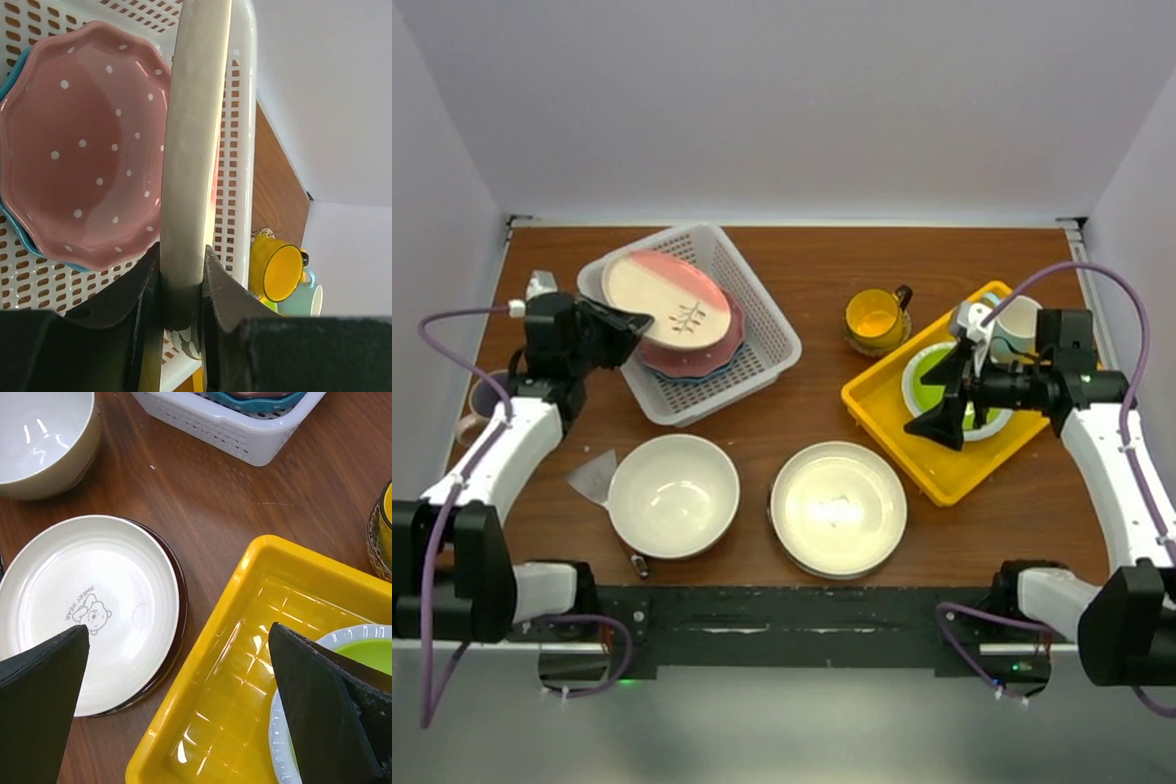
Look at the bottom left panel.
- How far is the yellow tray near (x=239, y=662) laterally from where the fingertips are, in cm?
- right 6.0 cm
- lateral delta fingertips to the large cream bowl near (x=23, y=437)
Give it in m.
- left 0.205 m
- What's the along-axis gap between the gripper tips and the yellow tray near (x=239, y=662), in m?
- 0.068 m
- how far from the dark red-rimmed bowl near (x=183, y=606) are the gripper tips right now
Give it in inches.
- 5.7 in
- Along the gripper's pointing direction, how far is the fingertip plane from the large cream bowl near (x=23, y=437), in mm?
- 340 mm
